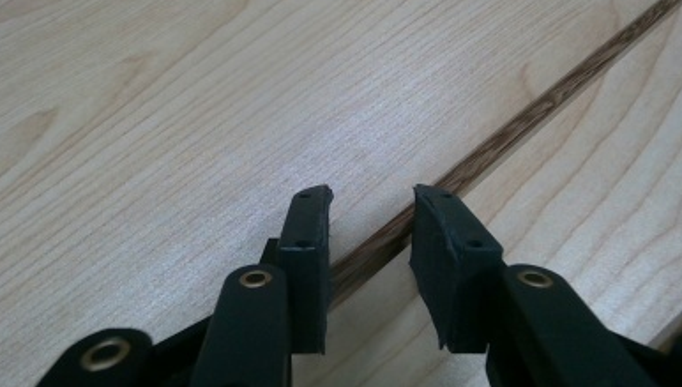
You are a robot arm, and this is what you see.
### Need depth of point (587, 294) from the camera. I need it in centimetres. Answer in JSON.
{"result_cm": 10.7}

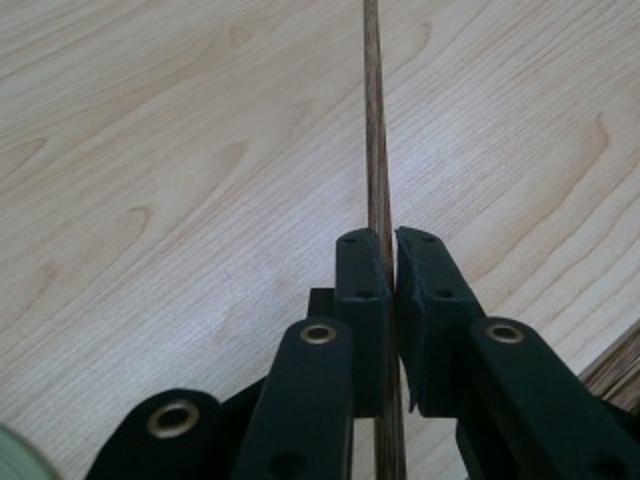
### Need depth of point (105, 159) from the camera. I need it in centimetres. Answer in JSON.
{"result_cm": 19.6}

